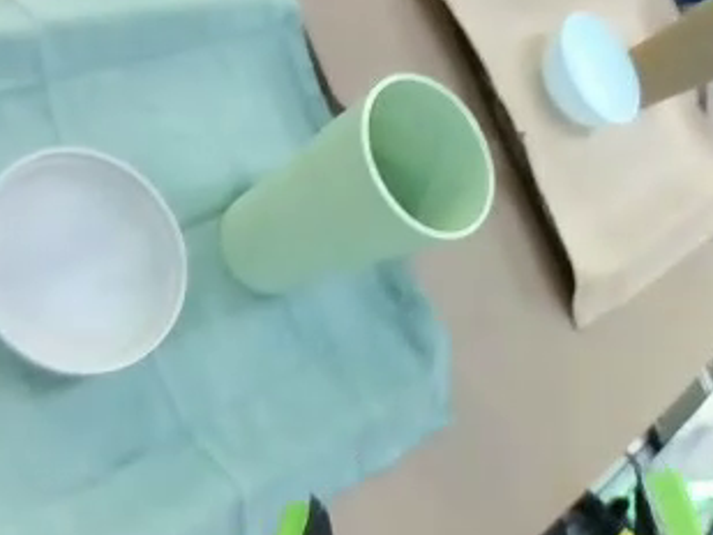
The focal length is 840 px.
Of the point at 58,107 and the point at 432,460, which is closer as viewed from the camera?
the point at 58,107

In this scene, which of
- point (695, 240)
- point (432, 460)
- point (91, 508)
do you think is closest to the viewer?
point (91, 508)

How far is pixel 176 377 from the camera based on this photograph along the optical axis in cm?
48.9

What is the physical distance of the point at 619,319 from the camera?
84.1 cm

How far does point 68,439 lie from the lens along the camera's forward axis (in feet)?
1.405

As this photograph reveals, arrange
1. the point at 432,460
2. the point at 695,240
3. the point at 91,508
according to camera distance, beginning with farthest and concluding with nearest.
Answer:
the point at 695,240 → the point at 432,460 → the point at 91,508

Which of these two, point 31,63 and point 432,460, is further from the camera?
point 432,460

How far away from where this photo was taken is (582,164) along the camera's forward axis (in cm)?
80.5

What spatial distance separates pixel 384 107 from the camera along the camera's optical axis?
440 millimetres

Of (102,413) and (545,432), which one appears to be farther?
(545,432)

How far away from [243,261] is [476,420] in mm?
262

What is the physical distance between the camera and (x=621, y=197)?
2.732 ft

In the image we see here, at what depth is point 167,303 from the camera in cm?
46.4

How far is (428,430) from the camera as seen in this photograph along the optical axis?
621 mm

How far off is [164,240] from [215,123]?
111mm

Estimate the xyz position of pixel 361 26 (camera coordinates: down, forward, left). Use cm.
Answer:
(-20.9, 70.9, -0.2)

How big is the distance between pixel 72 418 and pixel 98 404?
18mm

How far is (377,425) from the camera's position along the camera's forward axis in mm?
594

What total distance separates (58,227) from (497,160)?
1.433ft

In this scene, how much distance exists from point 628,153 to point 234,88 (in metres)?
0.482

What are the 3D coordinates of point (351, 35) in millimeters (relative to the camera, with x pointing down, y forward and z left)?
(-197, 697, 6)

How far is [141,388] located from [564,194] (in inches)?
18.06

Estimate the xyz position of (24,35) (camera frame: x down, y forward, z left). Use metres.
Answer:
(-0.133, 0.456, 0.198)
